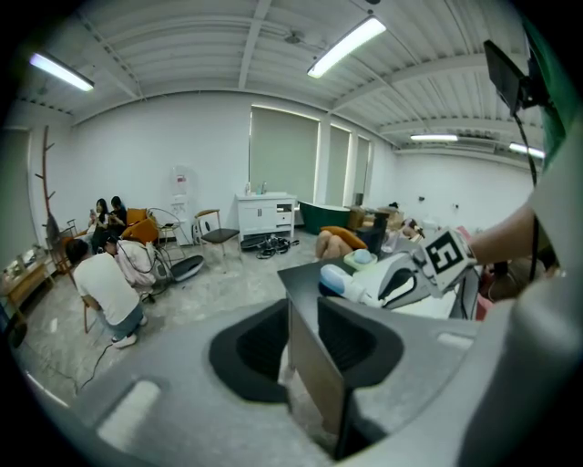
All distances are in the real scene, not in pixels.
Input: How far would I have to move to get from the spot at x=237, y=123 to the spot at x=195, y=279 in a straight line?
Output: 8.2 ft
Input: What distance separates the bottle @ x=337, y=280 from the camera? If something is missing from the image, reply "None".
Output: 1.0 ft
